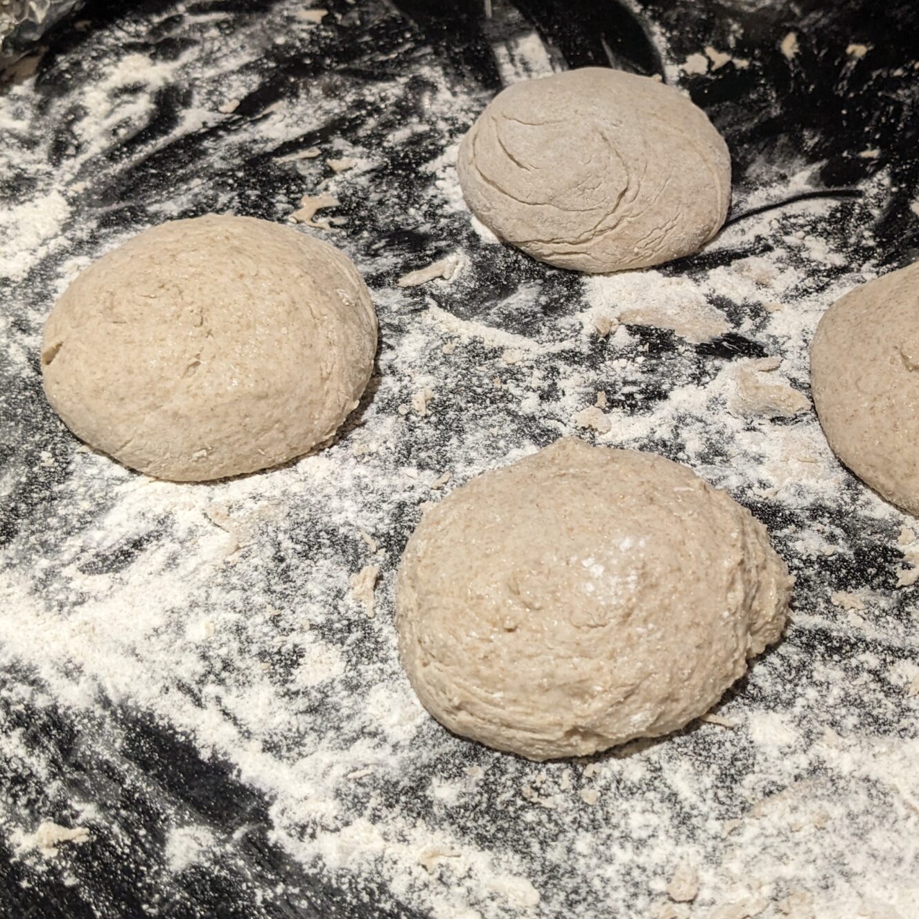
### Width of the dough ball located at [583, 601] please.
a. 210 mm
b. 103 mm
b. 103 mm

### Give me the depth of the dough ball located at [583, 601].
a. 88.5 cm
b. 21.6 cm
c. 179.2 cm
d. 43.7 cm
d. 43.7 cm

